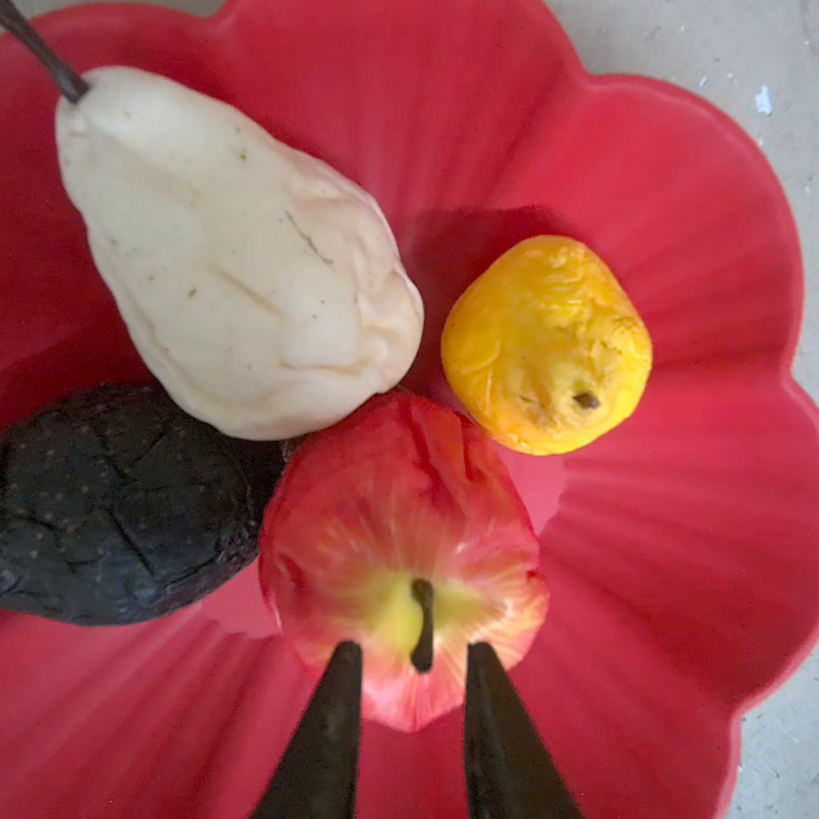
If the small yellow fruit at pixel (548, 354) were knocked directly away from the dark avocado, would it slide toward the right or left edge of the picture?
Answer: Right
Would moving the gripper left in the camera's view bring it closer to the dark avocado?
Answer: Yes
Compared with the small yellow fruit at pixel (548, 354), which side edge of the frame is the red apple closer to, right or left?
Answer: Left
